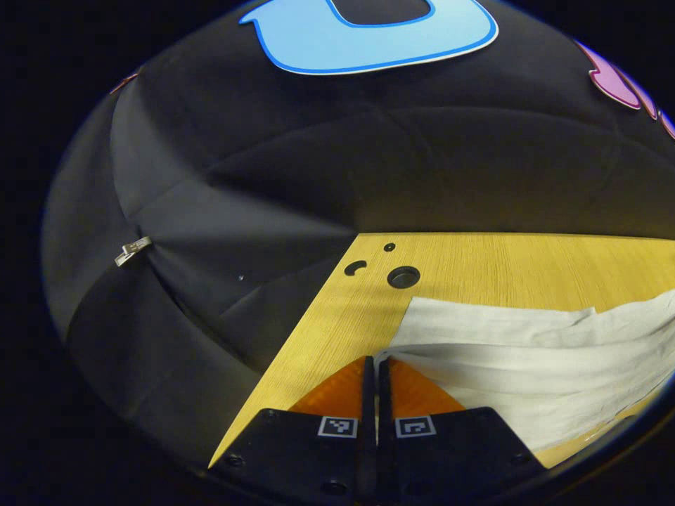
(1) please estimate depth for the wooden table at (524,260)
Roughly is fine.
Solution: Depth: 0.28 m.
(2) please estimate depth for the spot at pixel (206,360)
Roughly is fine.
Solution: Depth: 0.49 m.
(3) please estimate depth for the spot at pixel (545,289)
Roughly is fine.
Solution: Depth: 0.22 m.
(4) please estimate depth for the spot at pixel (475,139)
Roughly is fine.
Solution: Depth: 0.21 m.
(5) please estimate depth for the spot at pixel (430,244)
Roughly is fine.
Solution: Depth: 0.40 m.
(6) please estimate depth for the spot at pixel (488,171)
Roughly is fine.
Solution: Depth: 0.24 m.
